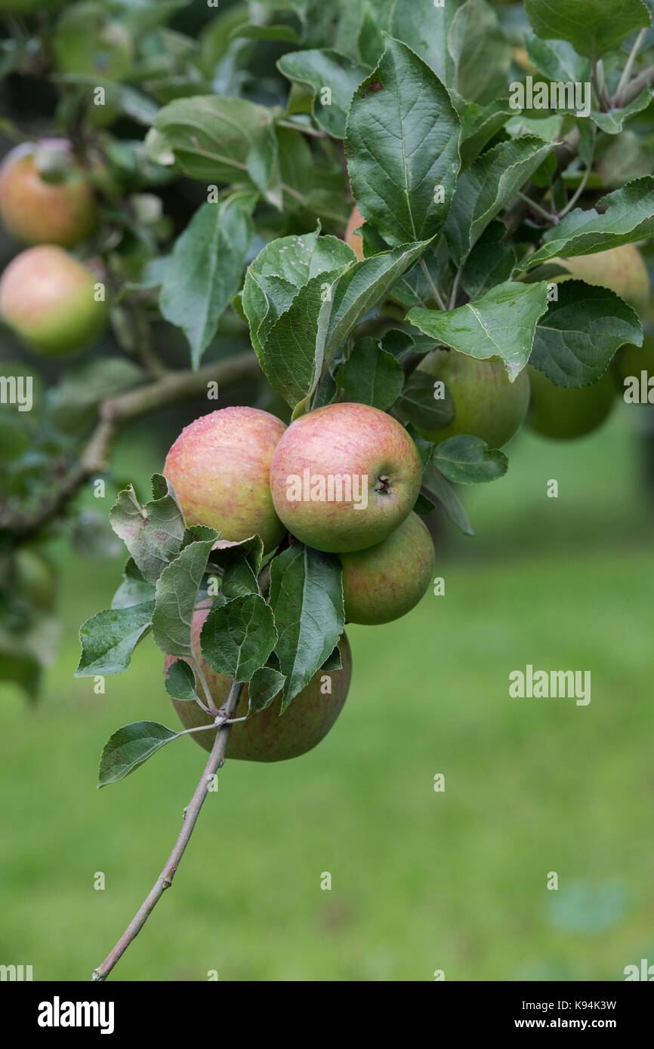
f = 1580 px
What's the length of the vector from the green leaf located at (402, 148) to the leaf with pale spots located at (306, 613)? Tell me briefly. Just about 215 millimetres.
Please report the distance between the lens and the leaf with pale spots located at (306, 613). Tell me briefly. 685 millimetres.
Estimate the real-world distance between the apple located at (269, 722) and the apple cluster located at (318, 516). Tell me briefly. 110 millimetres or so.
distance camera the apple located at (269, 722)
Tell me briefly. I'd say 719 millimetres.
the depth at the green leaf located at (402, 148)? Tell me briefly. Around 716 millimetres.
What's the depth to the apple cluster located at (318, 516)? Tell me briefly. Around 666 millimetres.
